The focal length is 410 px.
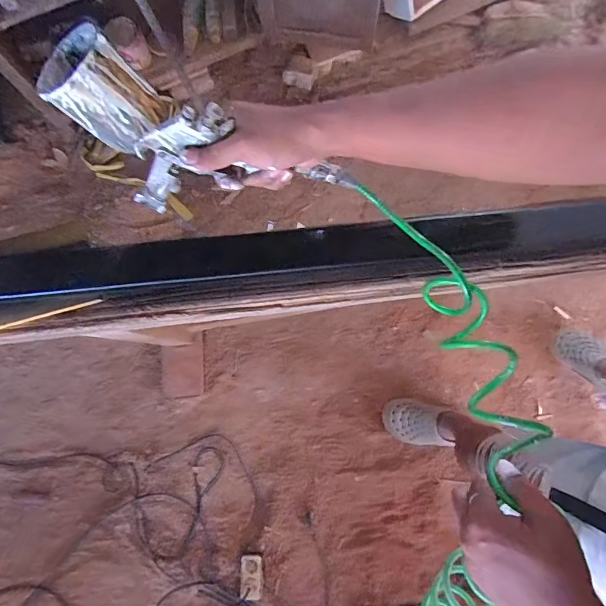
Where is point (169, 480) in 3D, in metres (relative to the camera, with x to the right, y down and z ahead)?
(-0.402, 0.532, 1.220)

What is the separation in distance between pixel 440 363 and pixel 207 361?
733 millimetres

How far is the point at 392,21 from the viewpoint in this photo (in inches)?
55.26

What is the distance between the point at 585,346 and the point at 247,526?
1.14 meters

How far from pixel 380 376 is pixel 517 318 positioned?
486 millimetres

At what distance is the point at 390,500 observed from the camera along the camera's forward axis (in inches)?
47.64

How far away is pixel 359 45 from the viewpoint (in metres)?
1.36

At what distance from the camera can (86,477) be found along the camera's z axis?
1234mm

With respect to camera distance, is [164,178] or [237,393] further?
[237,393]

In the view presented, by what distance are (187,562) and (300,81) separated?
1582mm

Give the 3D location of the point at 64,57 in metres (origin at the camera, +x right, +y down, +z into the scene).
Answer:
(-0.233, -0.240, 0.397)

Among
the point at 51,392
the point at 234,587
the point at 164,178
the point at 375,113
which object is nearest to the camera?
the point at 375,113

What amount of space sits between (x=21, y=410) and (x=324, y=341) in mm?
977

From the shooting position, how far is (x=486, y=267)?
60.1cm

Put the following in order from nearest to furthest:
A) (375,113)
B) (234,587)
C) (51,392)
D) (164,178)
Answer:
(375,113) → (164,178) → (234,587) → (51,392)

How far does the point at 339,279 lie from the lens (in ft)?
1.94

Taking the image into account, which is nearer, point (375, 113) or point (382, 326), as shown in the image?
point (375, 113)

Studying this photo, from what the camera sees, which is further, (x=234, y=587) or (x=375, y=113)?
(x=234, y=587)

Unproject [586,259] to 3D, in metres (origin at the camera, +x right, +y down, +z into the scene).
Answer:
(0.420, -0.064, 0.600)

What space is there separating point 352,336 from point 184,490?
690mm

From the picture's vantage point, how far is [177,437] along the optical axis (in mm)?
1250

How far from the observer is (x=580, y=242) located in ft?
1.86

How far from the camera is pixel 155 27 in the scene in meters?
1.11
